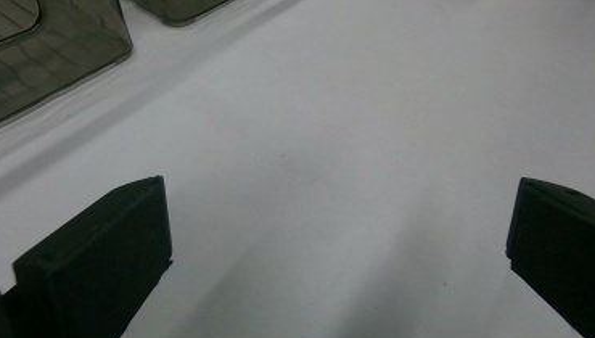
I'd like to know the distance between the spot at 187,166 and the spot at 45,221.
A: 5.1 cm
B: 8.7 cm
A

From where this photo was taken, how far away is the spot at 45,221?
A: 7.3 cm
B: 12.3 cm
C: 4.3 cm
B

From where the camera sits, does the spot at 303,300 lie nearer than the spot at 86,92?
A: Yes
B: No
A

